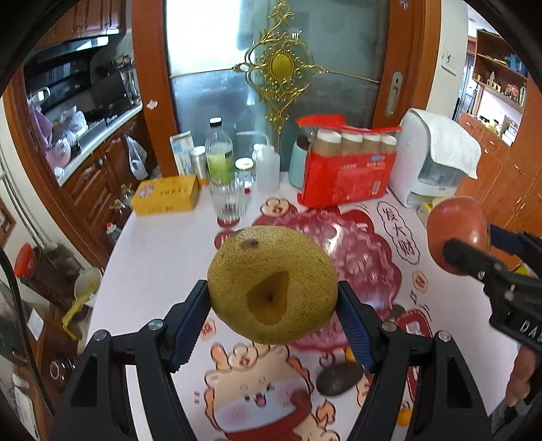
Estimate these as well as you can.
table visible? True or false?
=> true
